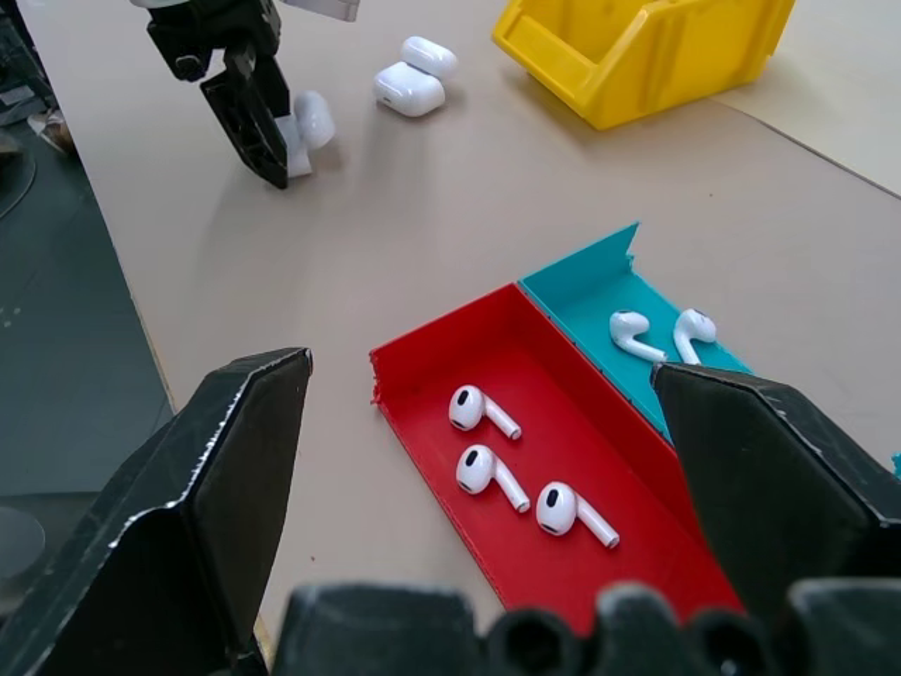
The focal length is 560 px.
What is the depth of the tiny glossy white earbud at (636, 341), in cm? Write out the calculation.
Physical size ≈ 2.3 cm
Endpoints: (621, 312), (645, 358)
Apparent size = √((645 − 621)² + (358 − 312)²) = 52 px
Depth = focal length × physical size ÷ apparent size = 560 × 2.3 ÷ 52 = 24.8 cm
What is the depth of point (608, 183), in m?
0.324
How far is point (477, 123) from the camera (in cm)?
37.5
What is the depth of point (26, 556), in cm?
32.8
